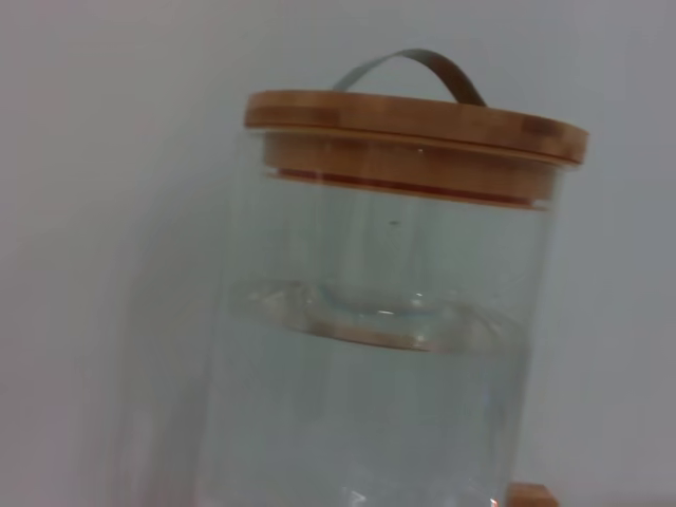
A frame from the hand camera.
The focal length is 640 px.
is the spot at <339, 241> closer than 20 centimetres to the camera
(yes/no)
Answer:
No
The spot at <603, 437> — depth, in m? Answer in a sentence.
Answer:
The camera is separated from the spot at <603, 437> by 0.576 metres.
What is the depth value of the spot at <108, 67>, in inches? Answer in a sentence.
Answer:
Relative to the camera, the spot at <108, 67> sits at a depth of 14.5 inches.
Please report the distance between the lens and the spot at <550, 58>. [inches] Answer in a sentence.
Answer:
From the viewpoint of this photo, the spot at <550, 58> is 17.4 inches away.
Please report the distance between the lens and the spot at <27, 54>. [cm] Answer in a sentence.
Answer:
Relative to the camera, the spot at <27, 54> sits at a depth of 35.9 centimetres.
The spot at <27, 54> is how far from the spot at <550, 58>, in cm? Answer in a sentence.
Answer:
Between the spot at <550, 58> and the spot at <27, 54>, the distance is 32.8 centimetres.
